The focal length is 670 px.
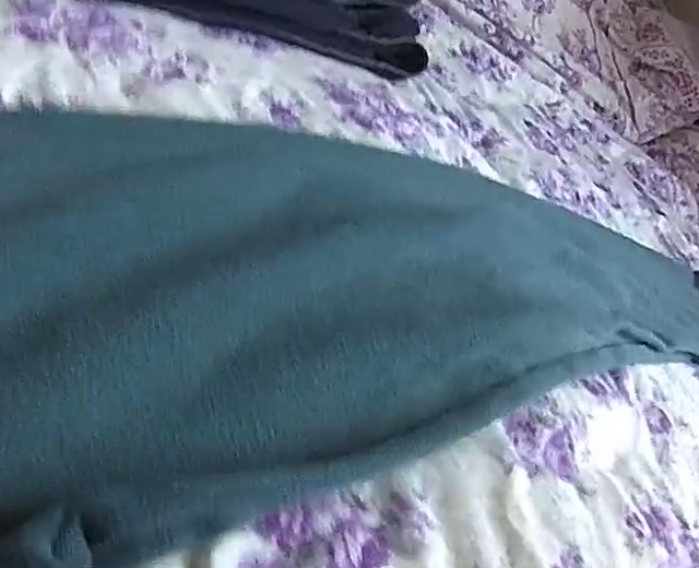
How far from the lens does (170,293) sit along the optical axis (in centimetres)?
17.4

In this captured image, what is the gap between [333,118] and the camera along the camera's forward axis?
0.32 meters

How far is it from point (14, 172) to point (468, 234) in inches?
7.24

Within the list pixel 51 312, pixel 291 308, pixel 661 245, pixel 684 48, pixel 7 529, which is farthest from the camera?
pixel 684 48

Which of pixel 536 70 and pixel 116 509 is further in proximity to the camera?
pixel 536 70

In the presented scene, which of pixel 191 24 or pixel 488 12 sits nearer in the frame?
pixel 191 24

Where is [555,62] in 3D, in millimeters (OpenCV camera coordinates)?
(220, -238, 662)

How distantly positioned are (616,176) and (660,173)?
0.13m

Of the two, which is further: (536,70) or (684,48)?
(684,48)

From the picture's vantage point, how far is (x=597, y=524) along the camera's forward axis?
0.21m

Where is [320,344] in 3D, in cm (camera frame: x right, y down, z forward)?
(-0.8, 1.7, 19.2)

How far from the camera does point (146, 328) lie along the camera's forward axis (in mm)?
160

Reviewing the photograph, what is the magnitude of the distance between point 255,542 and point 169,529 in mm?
22

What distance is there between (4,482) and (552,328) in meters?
0.22

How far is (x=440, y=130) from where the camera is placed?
38.8cm

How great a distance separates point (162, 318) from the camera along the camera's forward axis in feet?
0.55

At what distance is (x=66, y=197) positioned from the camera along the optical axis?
18.0 centimetres

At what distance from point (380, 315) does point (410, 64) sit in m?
0.26

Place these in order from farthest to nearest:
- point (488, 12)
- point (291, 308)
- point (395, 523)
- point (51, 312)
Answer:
point (488, 12)
point (291, 308)
point (395, 523)
point (51, 312)

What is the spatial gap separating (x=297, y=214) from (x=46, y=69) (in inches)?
4.68

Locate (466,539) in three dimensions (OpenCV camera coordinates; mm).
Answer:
(34, 68, 175)

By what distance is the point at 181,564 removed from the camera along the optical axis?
5.14 inches

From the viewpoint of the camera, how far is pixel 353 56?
404 mm
